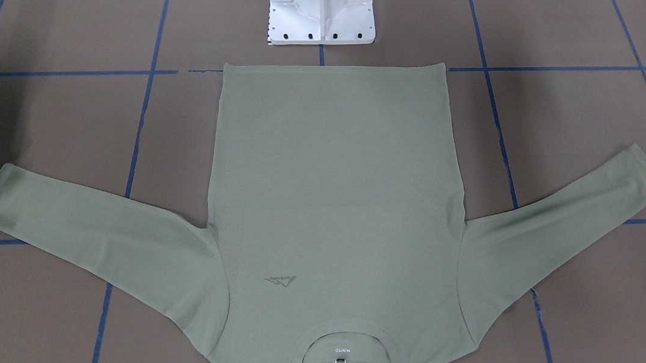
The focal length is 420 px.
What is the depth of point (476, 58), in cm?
103.4
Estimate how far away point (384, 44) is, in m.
1.033
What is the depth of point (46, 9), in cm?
103.9
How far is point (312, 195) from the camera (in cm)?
86.2
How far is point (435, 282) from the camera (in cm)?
79.8
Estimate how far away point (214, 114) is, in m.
0.932
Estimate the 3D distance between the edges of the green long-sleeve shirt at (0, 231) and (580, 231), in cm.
114.4
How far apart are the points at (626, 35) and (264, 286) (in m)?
1.093
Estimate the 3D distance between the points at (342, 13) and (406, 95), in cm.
27.7
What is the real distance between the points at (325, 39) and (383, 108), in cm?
23.4
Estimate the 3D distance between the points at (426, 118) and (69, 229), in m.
0.769
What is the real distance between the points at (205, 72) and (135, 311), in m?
0.537
